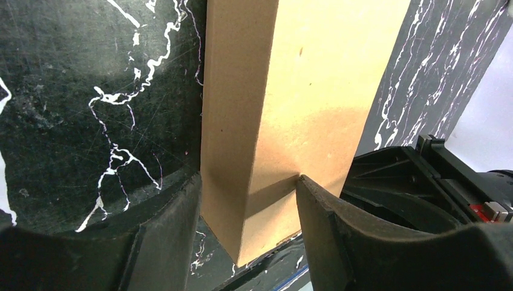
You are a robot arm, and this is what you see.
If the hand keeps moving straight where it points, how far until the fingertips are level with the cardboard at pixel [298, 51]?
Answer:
16 millimetres.
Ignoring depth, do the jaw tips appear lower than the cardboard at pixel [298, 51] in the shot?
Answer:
Yes.
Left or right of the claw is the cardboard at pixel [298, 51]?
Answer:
Right.
